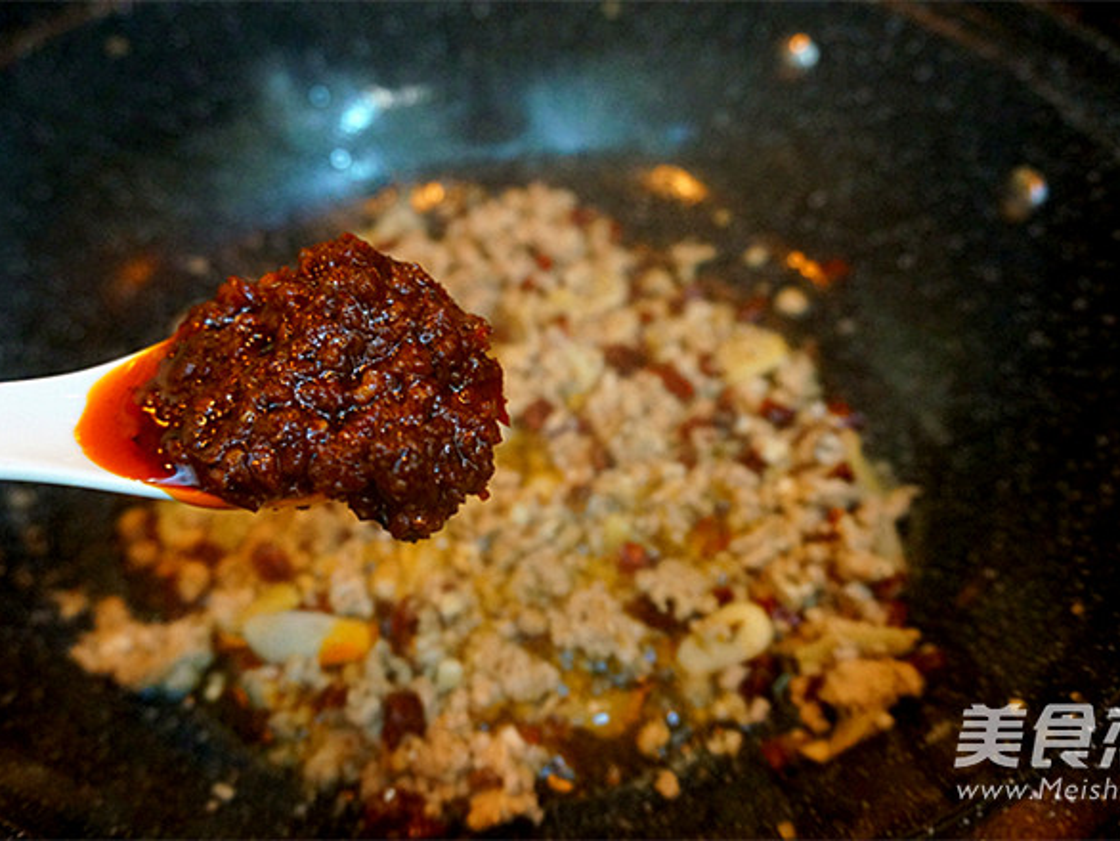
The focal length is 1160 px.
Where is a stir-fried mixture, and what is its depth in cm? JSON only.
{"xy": [566, 562], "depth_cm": 26.4}
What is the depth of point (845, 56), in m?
0.317
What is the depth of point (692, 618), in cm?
25.6
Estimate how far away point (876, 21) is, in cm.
30.6
